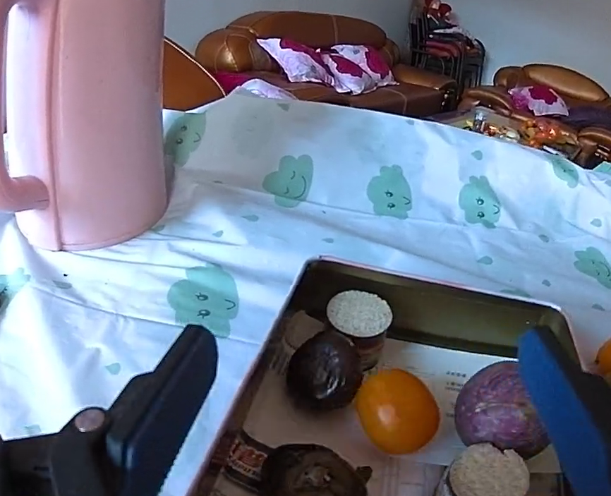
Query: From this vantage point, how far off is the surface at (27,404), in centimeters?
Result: That's 17.1 cm.
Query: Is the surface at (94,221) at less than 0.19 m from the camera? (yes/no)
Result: No
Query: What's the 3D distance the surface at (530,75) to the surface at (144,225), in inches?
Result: Around 160.4 in.
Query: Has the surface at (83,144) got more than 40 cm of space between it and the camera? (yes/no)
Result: No
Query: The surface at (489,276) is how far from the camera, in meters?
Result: Its depth is about 0.315 m.
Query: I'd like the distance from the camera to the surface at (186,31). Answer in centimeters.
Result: 236.4 cm, roughly.
